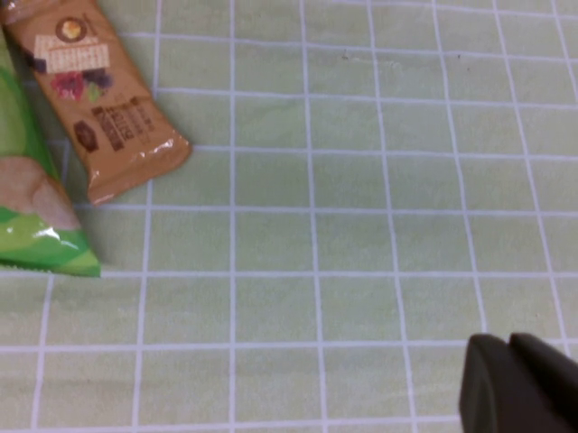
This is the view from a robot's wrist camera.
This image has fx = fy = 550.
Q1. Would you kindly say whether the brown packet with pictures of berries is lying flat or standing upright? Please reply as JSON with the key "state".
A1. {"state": "lying flat"}

Q2. Would you say pixel (378, 406) sits under 10 cm away from the camera?
A2. no

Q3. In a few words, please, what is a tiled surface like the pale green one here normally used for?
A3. Covering a floor or counter

Q4. how much farther is pixel (228, 44) compared to pixel (144, 212)
A4. 4.9 cm

Q5. I need to know: is the bar at (94, 108) over 20 cm from the camera?
A5. yes

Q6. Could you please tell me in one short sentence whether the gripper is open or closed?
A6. I can't tell, as only a dark part at the bottom right edge is in view.

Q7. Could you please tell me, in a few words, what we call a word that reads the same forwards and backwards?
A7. A palindrome

Q8. From where this photo was taken, how far away is pixel (153, 386)?
A8. 28.1 cm

